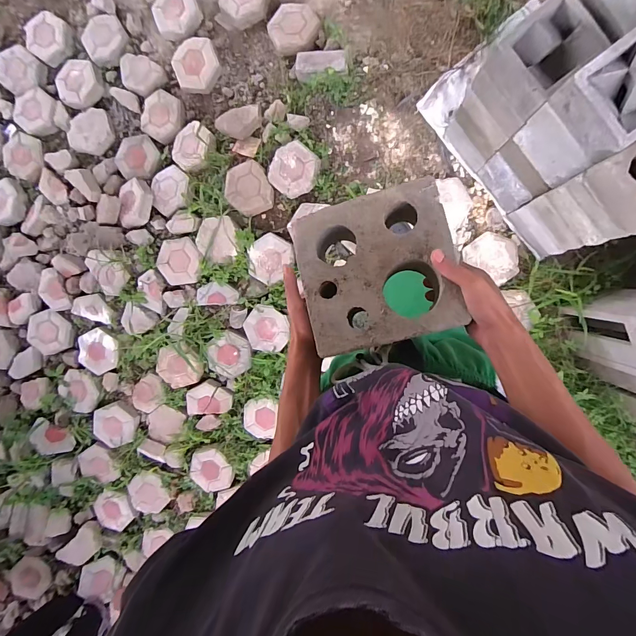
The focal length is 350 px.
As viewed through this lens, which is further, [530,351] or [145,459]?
[145,459]

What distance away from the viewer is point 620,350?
106.5 centimetres

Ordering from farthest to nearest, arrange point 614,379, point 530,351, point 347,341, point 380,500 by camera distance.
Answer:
point 614,379 > point 347,341 > point 530,351 > point 380,500

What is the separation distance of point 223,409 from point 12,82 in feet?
5.809

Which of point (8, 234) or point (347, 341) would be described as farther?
point (8, 234)

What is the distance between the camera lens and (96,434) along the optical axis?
1.583 metres

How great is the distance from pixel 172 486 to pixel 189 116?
64.79 inches

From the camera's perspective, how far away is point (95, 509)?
1.589 meters

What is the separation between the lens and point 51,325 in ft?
5.118

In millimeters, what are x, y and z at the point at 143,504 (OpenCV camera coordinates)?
(-789, 846, 1596)

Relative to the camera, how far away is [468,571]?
0.185 meters

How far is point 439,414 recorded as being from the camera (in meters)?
0.319

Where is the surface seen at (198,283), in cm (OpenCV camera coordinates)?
(-51.0, -14.7, 150.0)

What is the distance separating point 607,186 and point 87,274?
183.2 cm

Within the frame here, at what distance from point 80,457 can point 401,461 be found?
1770 millimetres

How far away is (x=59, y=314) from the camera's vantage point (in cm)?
155.5

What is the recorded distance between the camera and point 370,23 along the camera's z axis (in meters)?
1.401

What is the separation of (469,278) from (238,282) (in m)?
1.183

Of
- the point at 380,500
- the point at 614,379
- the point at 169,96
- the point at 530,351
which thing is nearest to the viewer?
the point at 380,500

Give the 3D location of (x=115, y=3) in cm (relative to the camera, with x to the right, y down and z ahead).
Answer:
(-88.8, -137.6, 154.1)

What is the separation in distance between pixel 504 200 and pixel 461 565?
139.5 cm

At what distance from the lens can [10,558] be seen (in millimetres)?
1561
